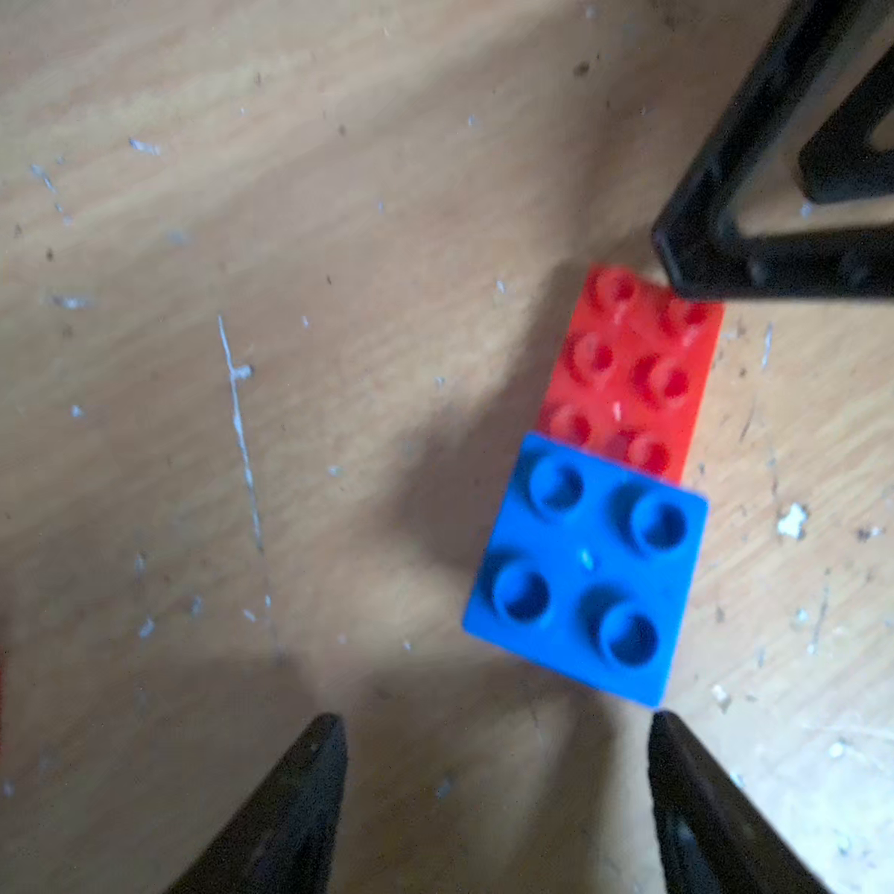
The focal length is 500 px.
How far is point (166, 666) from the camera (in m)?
0.113
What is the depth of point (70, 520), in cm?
12.2
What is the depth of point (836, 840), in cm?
10.1
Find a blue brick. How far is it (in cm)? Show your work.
Location: (589, 560)
Opposite edges: (492, 535), (686, 603)
Span in pixels = √((686 - 492)² + (603 - 535)²) = 206 px
Actual span ≈ 3.3 cm
Depth = focal length · actual span / span in pixels = 500 · 3.3 / 206 = 8.0 cm
